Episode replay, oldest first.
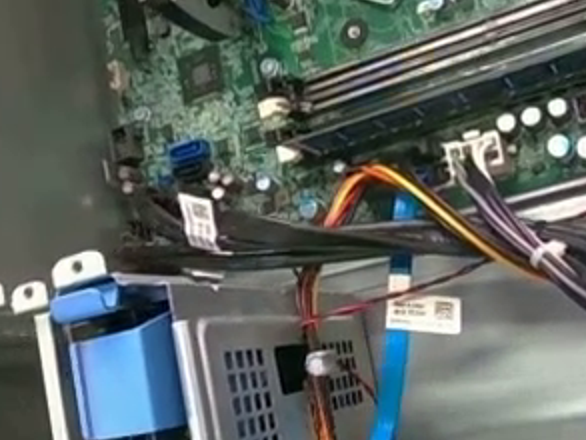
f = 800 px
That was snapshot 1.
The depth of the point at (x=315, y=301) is 27 centimetres.
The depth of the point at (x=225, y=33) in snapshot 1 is 32 centimetres.
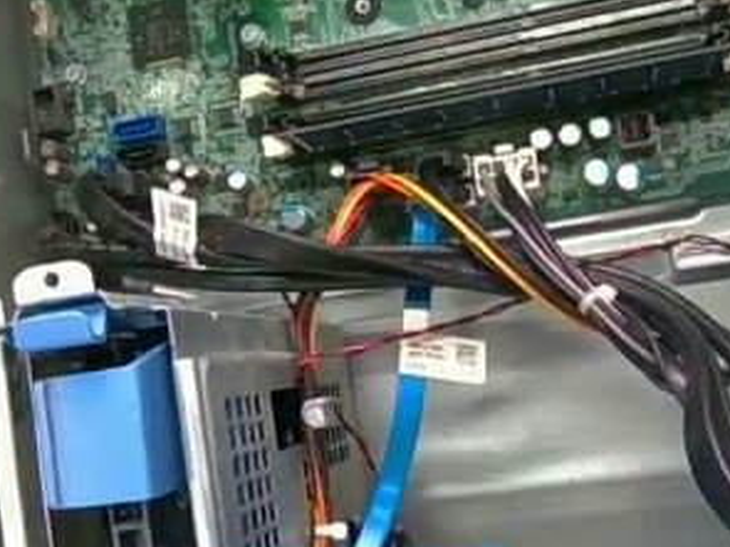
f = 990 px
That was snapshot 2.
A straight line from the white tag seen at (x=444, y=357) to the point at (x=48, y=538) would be 12 centimetres long.
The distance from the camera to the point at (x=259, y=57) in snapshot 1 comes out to 35 centimetres.
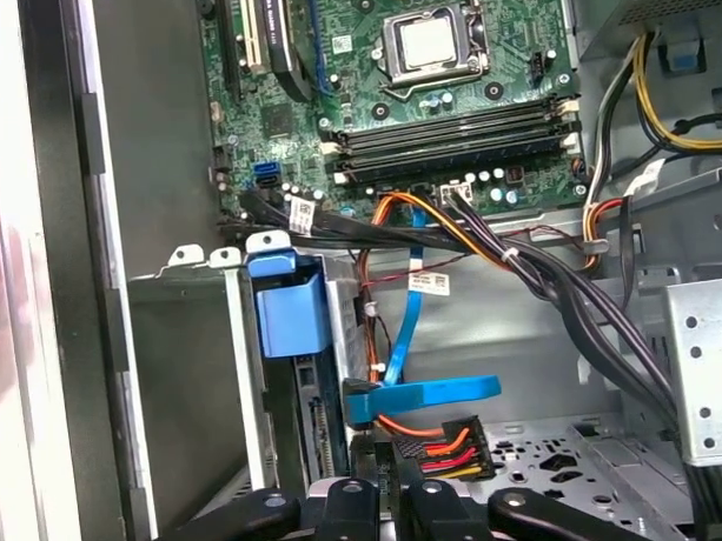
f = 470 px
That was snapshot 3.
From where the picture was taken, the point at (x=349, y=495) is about 11 centimetres away.
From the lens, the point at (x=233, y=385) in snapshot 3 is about 31 centimetres away.
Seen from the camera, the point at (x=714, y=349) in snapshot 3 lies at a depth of 15 centimetres.
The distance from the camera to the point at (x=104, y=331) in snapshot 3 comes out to 17 centimetres.
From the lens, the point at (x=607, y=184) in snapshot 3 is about 30 centimetres away.
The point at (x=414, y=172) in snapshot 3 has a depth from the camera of 31 centimetres.
